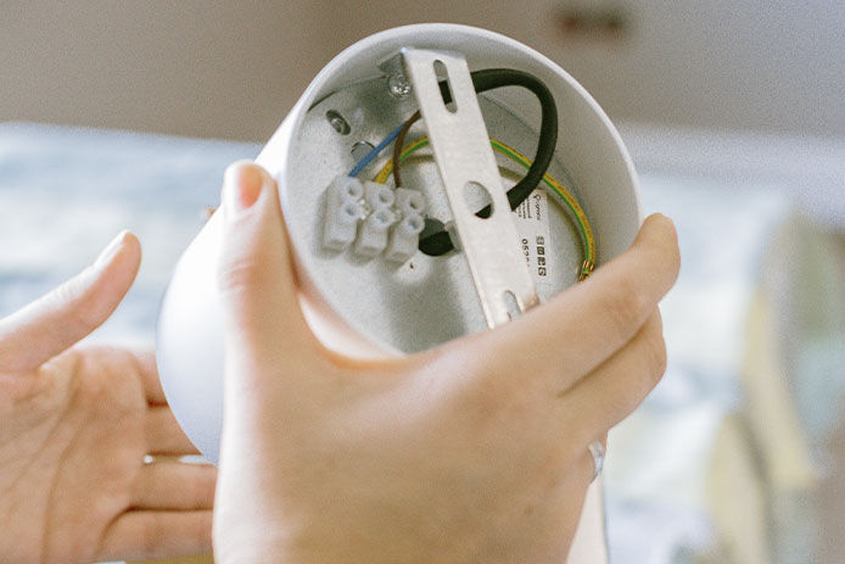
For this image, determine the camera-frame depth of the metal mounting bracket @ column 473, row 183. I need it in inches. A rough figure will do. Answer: approximately 15 in
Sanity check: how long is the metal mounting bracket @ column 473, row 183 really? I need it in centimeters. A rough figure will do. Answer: approximately 8 cm
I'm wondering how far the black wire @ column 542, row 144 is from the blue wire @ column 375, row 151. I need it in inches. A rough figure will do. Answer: approximately 2 in
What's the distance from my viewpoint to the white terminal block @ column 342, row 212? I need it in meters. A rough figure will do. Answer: approximately 0.35 m
